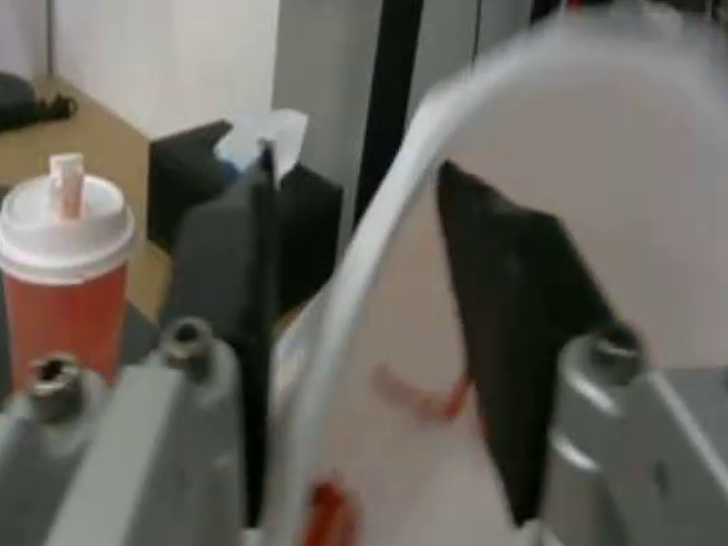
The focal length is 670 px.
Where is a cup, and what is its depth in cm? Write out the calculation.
Position in the image: (65, 225)
Edge pixels: (2, 276), (127, 265)
Size in pixels = sqrt((127 - 2)^2 + (276 - 265)^2) = 125 px
Physical size ≈ 7.3 cm
Depth = focal length * physical size / size in pixels = 670 * 7.3 / 125 = 39.1 cm
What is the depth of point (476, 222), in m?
0.115
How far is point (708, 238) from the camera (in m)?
0.190
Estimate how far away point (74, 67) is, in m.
1.166
